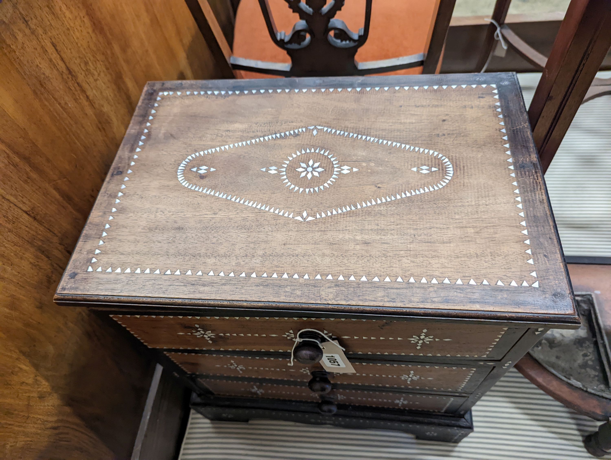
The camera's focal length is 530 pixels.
In the real world, how wide is the wooden chest of drawers (mm)? -> 503 millimetres
How far is the paper auction tag at pixel (x=335, y=358) to the wooden chest of drawers at pixel (x=330, y=245) (mm)? -> 134 millimetres
How wide is the paper auction tag at pixel (x=335, y=358) from the gripper's point of view (mm)? -> 28 millimetres
Compute the depth of the wooden chest of drawers in camera coordinates. (in mm) -> 518 millimetres
How long is the chest drawer at pixel (x=331, y=327), measured along its longest visible side (mm)? -> 415 millimetres
depth from camera for the chest drawer at pixel (x=331, y=327)
(in mm) -> 528 millimetres
